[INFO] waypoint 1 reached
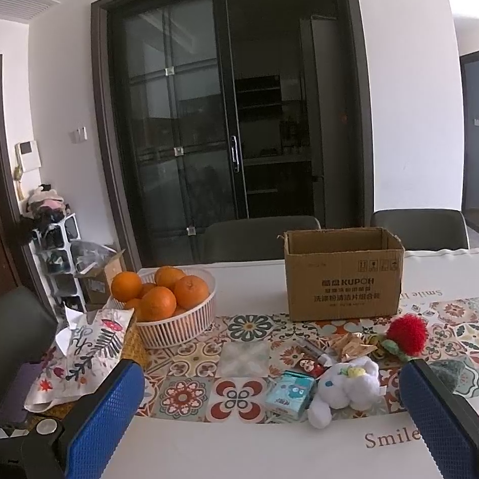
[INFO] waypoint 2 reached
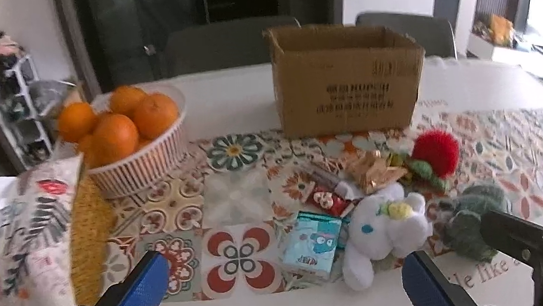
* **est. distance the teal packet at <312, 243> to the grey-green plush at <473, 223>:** 0.187 metres
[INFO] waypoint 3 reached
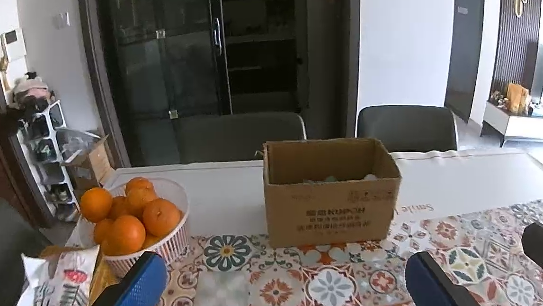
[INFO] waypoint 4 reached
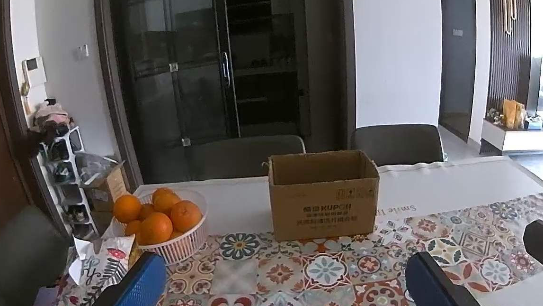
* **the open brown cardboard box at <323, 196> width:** 0.230 metres
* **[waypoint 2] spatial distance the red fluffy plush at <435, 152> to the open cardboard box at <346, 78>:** 0.167 metres
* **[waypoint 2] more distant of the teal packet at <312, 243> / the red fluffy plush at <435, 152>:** the red fluffy plush
